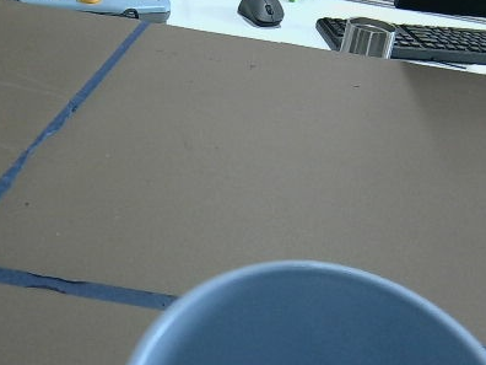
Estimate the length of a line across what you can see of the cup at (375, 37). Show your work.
Real size ≈ 5.4 cm
Edge pixels: (344, 33), (393, 40)
Apparent size = √((393 − 344)² + (40 − 33)²) = 49 px
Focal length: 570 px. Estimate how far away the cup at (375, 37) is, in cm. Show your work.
Distance = focal length × real size / apparent size = 570 × 5.4 / 49 = 62.8 cm
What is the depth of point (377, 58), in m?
0.606
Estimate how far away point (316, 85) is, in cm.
52.6
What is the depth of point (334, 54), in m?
0.600
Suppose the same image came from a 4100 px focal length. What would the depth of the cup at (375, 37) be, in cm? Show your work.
Distance = focal length × real size / apparent size = 4100 × 5.4 / 49 = 451.8 cm
